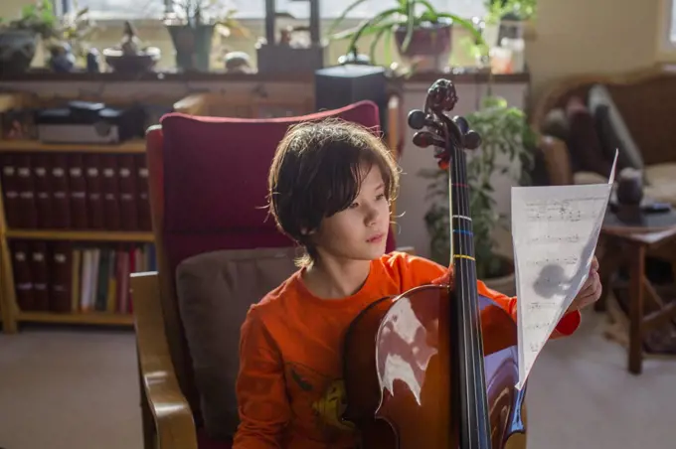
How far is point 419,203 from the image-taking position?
10.6 feet

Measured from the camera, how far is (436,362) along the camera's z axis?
3.75 ft

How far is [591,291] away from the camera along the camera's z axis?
107cm

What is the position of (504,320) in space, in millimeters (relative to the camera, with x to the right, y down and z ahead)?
(244, 140, 1184)

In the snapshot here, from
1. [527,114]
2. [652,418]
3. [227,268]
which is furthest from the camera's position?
[527,114]

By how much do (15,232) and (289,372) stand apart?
80.8 inches

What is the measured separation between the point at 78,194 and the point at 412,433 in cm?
207

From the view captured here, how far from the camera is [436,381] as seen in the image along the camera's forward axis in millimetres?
1133

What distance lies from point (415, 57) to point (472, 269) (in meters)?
2.06

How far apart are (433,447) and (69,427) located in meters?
1.56

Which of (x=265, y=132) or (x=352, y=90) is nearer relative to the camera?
(x=265, y=132)

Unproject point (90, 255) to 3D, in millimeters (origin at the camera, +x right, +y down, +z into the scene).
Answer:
(-898, 114, 2938)

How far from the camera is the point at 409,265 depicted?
1313mm

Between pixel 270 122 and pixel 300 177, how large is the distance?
21.8 inches

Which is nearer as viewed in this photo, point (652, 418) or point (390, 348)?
point (390, 348)

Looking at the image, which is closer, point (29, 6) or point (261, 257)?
point (261, 257)

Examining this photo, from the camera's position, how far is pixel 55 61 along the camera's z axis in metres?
3.14

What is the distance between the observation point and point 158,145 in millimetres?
1624

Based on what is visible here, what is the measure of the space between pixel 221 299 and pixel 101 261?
154 centimetres

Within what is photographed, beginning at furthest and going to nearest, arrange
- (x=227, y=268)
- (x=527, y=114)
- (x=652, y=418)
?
1. (x=527, y=114)
2. (x=652, y=418)
3. (x=227, y=268)

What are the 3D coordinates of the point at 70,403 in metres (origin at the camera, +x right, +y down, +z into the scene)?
(-0.82, 0.55, 2.48)

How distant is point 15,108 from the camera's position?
3.04m

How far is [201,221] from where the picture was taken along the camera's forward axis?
5.32ft
